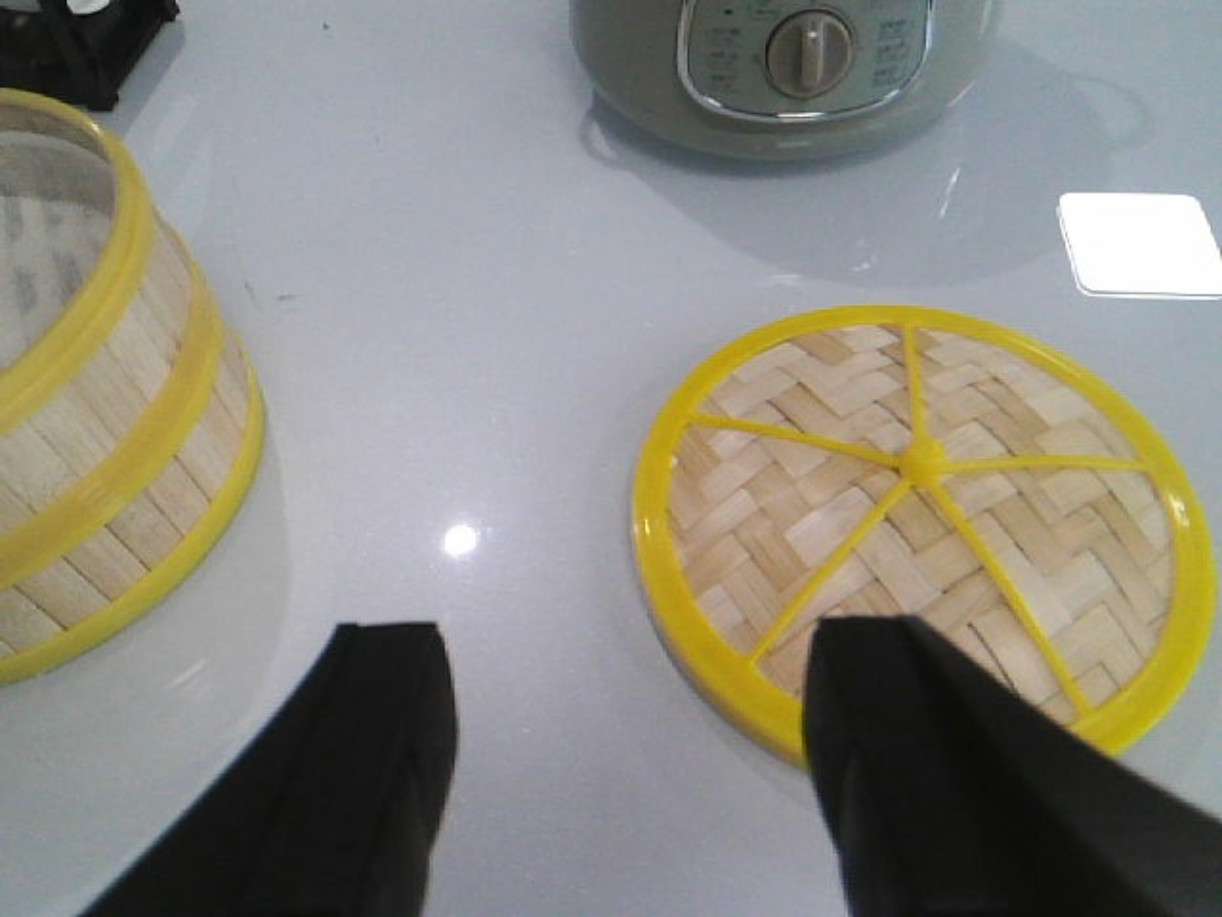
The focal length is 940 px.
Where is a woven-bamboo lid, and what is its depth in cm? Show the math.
Pixel: (919, 514)
Endpoints: (635, 540), (1205, 523)
Size in pixels = sqrt((1205 - 635)^2 + (540 - 523)^2) = 570 px
Physical size: about 21.8 cm
Distance = focal length * physical size / size in pixels = 940 * 21.8 / 570 = 36.0 cm
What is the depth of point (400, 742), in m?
0.087
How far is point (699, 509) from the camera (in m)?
0.371
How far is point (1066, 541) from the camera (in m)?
0.347
